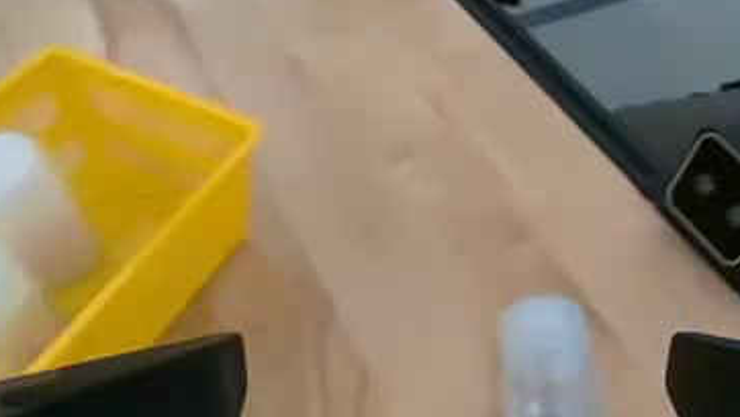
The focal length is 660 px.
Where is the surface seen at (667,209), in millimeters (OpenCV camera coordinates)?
(124, 0, 270)

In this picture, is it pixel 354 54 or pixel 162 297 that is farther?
pixel 354 54

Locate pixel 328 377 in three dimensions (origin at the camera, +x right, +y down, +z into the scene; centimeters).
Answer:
(-1.5, 6.2, 24.1)

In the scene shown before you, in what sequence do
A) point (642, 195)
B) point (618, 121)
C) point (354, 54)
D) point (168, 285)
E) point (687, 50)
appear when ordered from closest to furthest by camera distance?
1. point (168, 285)
2. point (642, 195)
3. point (618, 121)
4. point (354, 54)
5. point (687, 50)

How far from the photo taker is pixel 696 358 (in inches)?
3.73

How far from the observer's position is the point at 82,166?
0.304 m

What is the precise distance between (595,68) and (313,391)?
4.401ft

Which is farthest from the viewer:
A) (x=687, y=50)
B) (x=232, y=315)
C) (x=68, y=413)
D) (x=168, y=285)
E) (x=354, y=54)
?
(x=687, y=50)

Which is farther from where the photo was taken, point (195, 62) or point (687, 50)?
point (687, 50)

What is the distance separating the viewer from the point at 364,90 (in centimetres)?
34.5

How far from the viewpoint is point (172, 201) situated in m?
0.295

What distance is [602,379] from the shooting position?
0.763 ft

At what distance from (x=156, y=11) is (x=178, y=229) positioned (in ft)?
0.713

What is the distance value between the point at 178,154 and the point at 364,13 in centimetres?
16.3

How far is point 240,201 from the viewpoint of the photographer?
26.1cm

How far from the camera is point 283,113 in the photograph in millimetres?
336

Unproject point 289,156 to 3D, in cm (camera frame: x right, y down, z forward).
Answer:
(-3.8, -2.4, 31.7)

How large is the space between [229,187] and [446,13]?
0.648 feet

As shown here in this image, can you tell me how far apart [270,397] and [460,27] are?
0.234 m

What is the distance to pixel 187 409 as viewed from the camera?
0.289ft

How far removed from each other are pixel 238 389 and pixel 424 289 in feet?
0.532

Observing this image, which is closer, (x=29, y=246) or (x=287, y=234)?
(x=29, y=246)

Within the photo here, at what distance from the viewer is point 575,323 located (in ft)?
0.802
